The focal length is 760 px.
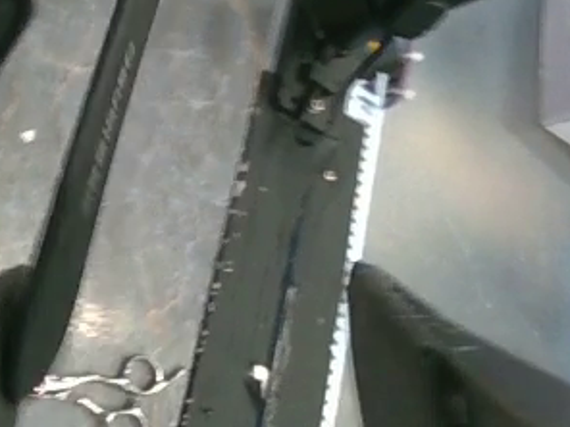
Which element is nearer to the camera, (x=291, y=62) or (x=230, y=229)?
(x=230, y=229)

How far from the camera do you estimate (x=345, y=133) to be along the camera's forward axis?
0.612 meters

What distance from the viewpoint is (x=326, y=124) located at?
1.920ft

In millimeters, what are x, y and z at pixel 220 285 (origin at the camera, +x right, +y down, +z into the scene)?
(-44, 48, 501)

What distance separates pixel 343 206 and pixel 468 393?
50.7cm

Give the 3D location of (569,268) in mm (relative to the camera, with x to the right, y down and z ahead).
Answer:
(291, 56, 819)

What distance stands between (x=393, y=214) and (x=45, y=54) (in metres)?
0.320

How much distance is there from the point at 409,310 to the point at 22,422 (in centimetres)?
33.4

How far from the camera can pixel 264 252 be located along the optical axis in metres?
0.532

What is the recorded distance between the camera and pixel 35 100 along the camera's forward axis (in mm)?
430

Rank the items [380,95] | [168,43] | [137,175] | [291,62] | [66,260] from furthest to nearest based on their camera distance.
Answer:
1. [380,95]
2. [291,62]
3. [168,43]
4. [137,175]
5. [66,260]

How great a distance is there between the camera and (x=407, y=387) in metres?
0.110

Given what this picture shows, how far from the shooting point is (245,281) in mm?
517

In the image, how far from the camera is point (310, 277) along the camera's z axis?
55.7cm

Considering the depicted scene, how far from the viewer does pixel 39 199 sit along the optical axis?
1.386 feet

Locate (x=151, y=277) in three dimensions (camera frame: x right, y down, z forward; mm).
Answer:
(-84, 40, 467)

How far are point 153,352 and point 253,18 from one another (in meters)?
0.263

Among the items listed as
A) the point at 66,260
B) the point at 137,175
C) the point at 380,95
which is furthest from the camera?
the point at 380,95

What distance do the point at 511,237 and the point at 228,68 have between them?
0.357 meters

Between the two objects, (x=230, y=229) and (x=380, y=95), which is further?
(x=380, y=95)

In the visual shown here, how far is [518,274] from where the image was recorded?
2.464 ft

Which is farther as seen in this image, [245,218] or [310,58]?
[310,58]

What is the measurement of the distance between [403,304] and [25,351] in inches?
2.45
